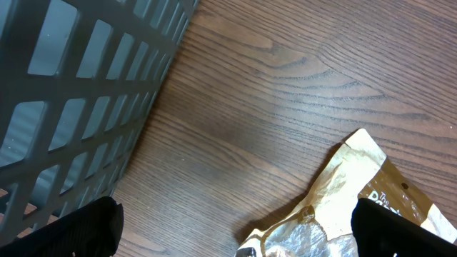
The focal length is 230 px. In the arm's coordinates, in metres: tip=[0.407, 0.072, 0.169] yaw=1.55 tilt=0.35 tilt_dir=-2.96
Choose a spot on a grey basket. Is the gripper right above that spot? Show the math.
Grey basket: at (88, 49)
Going straight down, the gripper lands at: (239, 140)
Gap right in the picture: about -0.059 m
Gap up in the picture: about 0.066 m
Picture right, in the arm's axes = (cos(yaw), sin(yaw)) = (cos(1.55), sin(1.55)) = (0.021, 1.000)
Picture up, in the arm's axes = (-sin(yaw), cos(yaw)) = (-1.000, 0.021)
Move = gap right * picture right + gap up * picture up = -0.059 * (0.021, 1.000) + 0.066 * (-1.000, 0.021) = (-0.067, -0.058) m
Target = tip + move = (0.407, 0.072) + (-0.067, -0.058) = (0.340, 0.014) m
Length of the move = sqrt((-0.067)^2 + (-0.058)^2) = 0.089 m
Lined up (within 0.02 m)? 0.089 >= 0.02, so no
